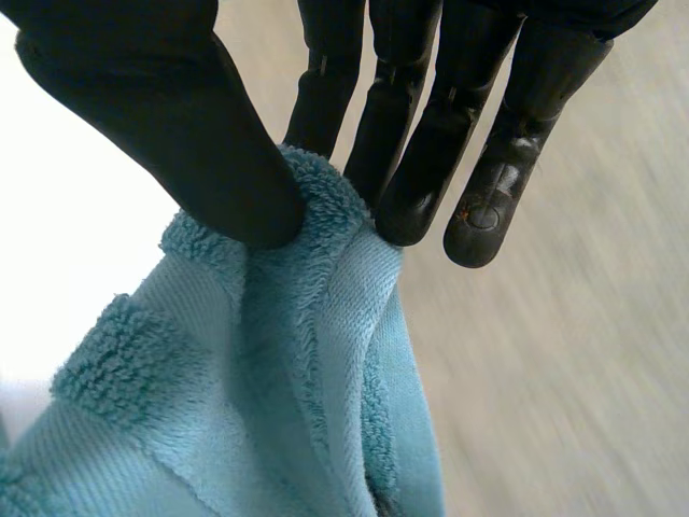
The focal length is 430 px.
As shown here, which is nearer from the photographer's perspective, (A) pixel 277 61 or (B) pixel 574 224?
(B) pixel 574 224

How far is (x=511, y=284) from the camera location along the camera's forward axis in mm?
525

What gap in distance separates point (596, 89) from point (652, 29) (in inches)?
3.69

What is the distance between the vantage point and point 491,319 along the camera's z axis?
20.70 inches

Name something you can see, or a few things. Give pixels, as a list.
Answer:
- towel [249, 409]

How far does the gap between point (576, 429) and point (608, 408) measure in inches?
1.65

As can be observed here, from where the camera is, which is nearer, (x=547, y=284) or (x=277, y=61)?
(x=547, y=284)

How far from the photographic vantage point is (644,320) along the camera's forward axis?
1.553 ft

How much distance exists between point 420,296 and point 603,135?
301mm

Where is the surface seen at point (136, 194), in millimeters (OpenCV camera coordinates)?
(-240, -71, 495)

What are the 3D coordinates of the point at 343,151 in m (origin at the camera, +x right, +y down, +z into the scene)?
(0.005, -0.152, 0.625)

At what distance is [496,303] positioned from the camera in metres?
0.53

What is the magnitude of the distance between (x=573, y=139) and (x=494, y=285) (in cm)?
20.9

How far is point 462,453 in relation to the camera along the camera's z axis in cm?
51.2

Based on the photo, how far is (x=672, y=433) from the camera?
449 millimetres

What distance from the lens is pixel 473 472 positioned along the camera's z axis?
50.5 centimetres

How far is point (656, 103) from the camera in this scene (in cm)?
50.4
